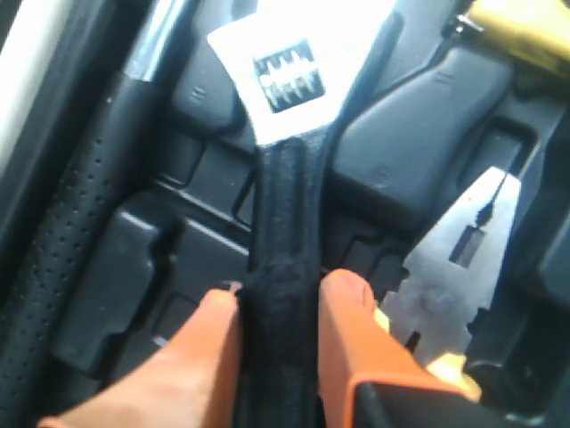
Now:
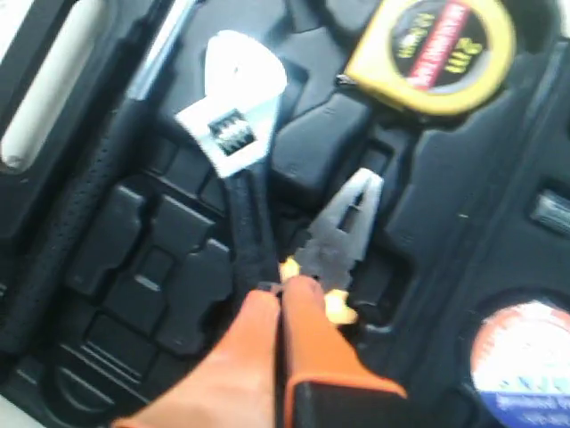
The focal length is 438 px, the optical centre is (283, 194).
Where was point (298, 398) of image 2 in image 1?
on the gripper
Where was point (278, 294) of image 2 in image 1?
on the gripper
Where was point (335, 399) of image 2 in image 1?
on the gripper
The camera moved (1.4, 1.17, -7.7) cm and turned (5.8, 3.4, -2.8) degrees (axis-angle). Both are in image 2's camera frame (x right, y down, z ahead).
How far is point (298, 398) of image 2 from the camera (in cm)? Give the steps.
Same point in image 1: it moves with the camera, so can't triangulate
Estimated depth ≈ 6.8 cm
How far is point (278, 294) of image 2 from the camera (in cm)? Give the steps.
Same point in image 1: it moves with the camera, so can't triangulate
Estimated depth ≈ 10.6 cm
